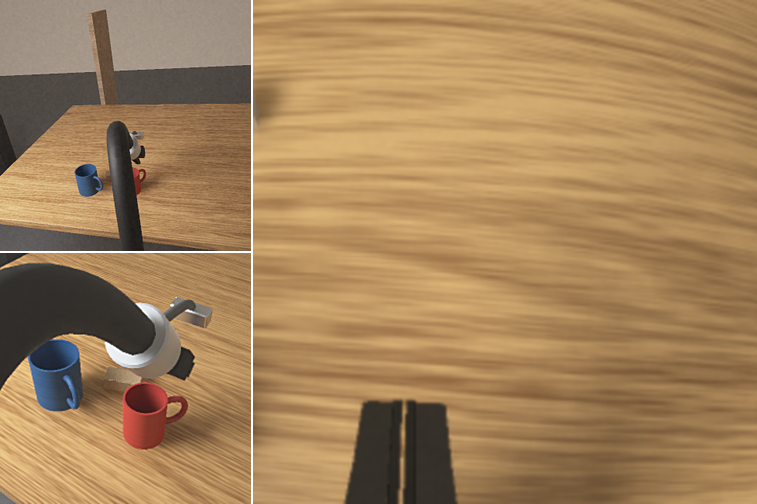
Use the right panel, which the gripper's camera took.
The estimated depth of pixel (x=626, y=32) from the camera is nine inches.
Pixel (x=643, y=23) lies at roughly nine inches from the camera.
Measured from the camera, pixel (x=533, y=375) is six inches away.
The actual distance between pixel (x=280, y=234) and pixel (x=265, y=313) is close to one inch.
The extra depth of pixel (x=599, y=161) over pixel (x=401, y=254) is one inch.
